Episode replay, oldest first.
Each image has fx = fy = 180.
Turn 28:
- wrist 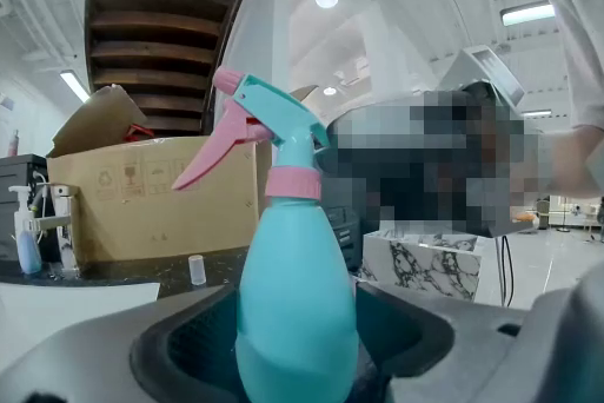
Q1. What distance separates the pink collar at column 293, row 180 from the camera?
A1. about 80 mm

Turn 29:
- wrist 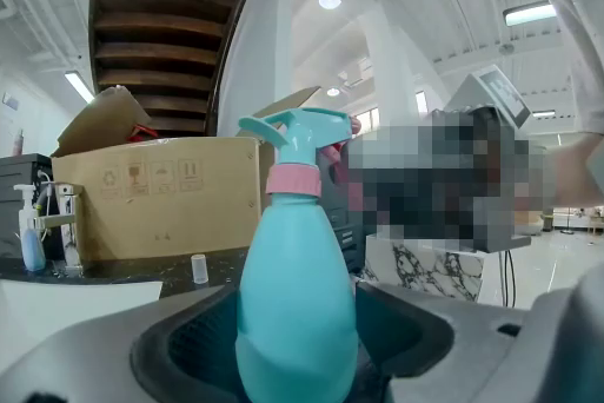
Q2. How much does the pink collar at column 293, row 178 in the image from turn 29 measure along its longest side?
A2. about 26 mm

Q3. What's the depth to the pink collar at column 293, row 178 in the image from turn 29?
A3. about 81 mm

